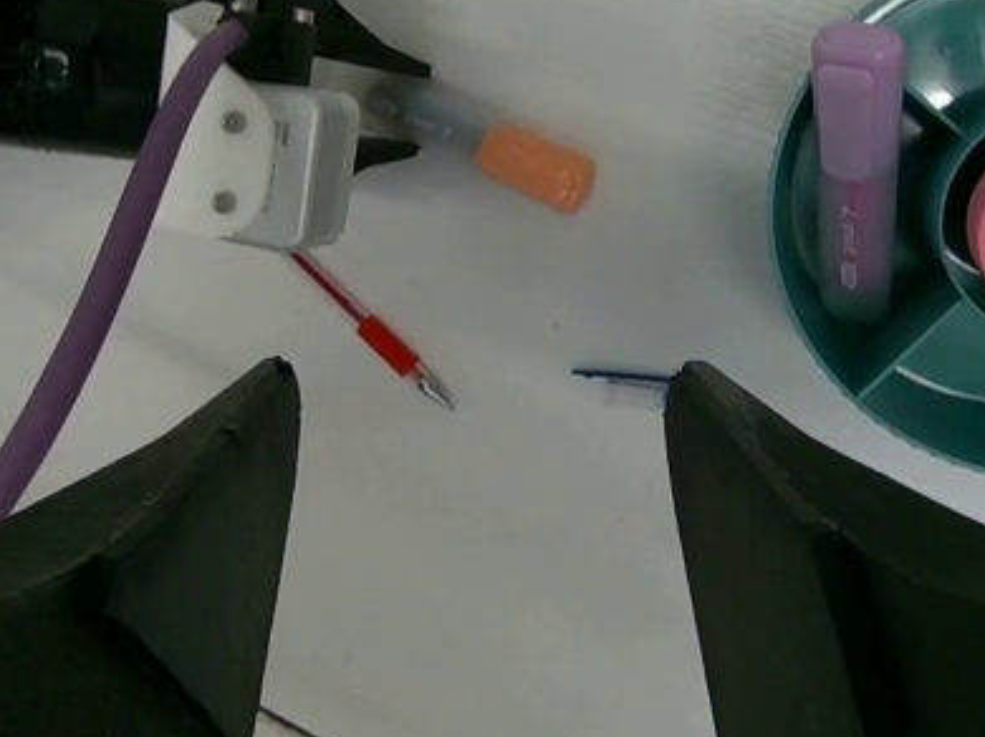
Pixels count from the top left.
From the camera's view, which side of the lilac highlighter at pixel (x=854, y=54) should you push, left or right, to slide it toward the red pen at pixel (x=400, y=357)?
Right.
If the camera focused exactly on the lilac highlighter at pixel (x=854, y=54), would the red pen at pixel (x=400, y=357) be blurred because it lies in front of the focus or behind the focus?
Behind the focus.
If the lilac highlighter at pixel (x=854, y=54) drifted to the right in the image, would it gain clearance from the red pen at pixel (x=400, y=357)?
Yes.
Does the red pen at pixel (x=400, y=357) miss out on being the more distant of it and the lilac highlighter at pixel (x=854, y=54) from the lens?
No.
